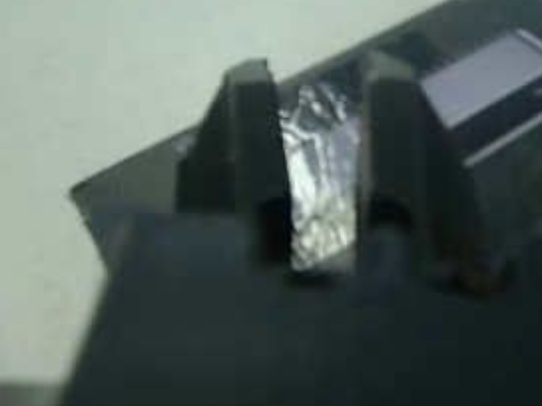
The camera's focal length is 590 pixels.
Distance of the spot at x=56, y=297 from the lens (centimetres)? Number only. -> 13.0
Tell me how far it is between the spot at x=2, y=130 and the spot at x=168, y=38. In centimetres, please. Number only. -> 4.5
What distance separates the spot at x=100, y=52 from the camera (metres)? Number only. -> 0.157
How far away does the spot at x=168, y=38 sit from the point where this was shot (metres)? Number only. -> 0.158
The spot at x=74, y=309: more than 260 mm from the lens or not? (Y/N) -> N
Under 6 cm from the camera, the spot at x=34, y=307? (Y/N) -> N
